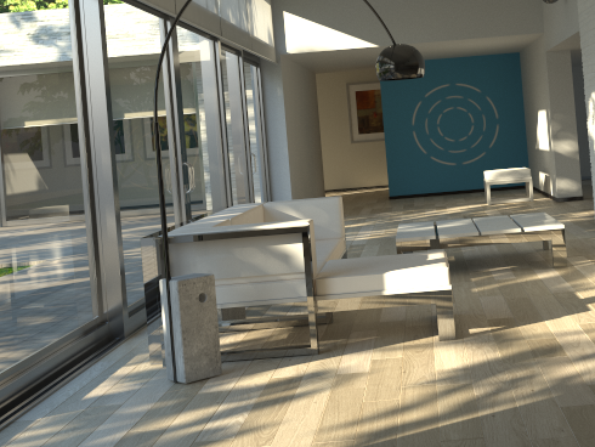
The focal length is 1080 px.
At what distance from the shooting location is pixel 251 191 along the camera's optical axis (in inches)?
474

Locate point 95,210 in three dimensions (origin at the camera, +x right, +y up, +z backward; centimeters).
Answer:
(-116, 8, -644)

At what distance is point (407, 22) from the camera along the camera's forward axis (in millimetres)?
13679

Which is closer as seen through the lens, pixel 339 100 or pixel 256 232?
pixel 256 232

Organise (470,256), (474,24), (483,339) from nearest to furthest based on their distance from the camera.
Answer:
(483,339) < (470,256) < (474,24)

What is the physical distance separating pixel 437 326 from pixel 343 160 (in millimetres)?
15498

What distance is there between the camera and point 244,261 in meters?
5.54

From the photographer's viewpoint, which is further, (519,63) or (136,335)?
(519,63)

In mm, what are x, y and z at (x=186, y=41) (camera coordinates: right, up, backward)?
(-906, 1485, -8862)

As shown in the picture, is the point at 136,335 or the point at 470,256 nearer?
the point at 136,335

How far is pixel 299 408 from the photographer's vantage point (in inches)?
174

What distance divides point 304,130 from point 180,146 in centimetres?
801

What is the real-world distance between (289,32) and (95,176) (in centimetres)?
782

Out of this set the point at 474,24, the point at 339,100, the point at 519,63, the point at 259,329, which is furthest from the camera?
the point at 339,100

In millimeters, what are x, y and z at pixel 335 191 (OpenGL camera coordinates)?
(754, 634, -21274)

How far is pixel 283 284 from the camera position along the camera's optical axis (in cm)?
553

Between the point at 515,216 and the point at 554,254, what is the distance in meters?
1.04

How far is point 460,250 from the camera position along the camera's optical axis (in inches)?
367

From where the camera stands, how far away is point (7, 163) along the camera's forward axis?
5217mm

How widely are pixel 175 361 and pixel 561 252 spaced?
11.6ft

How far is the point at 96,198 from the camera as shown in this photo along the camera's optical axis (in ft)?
21.1

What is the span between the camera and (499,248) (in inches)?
363

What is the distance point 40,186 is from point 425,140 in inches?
476
